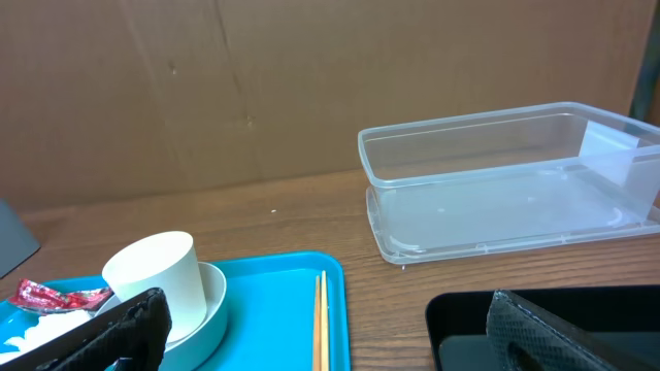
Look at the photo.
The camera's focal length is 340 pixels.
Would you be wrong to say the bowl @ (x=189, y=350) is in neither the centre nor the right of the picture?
No.
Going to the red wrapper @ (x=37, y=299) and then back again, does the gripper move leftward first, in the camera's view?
Yes.
